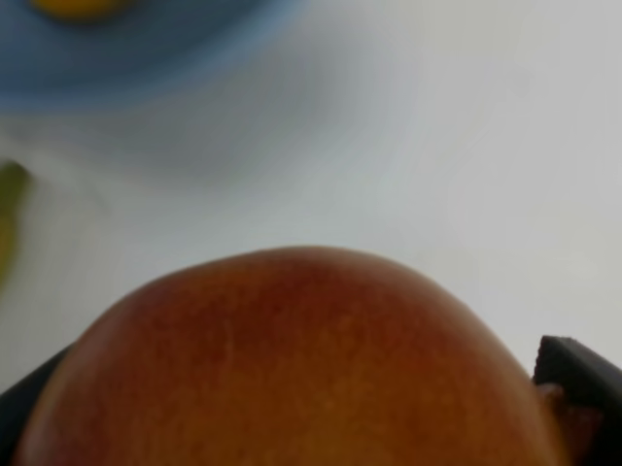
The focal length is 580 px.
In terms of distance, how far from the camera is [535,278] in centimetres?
24.2

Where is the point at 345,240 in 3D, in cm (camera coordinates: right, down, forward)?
(1.5, 0.1, 24.3)

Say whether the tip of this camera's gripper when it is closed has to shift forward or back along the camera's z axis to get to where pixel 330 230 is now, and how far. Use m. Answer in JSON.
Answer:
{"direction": "forward", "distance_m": 0.123}

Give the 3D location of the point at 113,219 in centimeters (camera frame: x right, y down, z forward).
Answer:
(-8.1, -0.7, 24.3)

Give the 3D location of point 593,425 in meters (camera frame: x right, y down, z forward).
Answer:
(0.048, 0.032, 0.100)

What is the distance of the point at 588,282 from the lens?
242mm

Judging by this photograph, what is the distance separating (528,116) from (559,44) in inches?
1.20

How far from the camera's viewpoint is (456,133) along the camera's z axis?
0.784 feet

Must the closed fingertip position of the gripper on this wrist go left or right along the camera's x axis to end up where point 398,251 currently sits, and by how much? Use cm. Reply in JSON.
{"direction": "right", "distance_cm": 3.3}

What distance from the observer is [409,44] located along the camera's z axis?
0.237 metres

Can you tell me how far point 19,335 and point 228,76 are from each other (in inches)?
5.45

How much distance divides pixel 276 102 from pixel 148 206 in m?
0.068

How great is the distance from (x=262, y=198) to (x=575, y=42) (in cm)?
14.0

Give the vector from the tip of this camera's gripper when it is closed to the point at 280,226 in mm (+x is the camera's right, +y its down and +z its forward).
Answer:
(-16, -35, 123)

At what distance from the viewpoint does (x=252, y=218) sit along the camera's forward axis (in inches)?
9.55

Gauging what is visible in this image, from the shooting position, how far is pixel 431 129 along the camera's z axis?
0.785ft

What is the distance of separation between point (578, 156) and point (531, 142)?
20 millimetres

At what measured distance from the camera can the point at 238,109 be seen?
240mm

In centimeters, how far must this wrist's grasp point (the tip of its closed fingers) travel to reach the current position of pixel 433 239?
13.4

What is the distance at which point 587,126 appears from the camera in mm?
238

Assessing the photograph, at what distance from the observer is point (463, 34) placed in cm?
23.6

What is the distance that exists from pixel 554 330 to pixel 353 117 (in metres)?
0.120
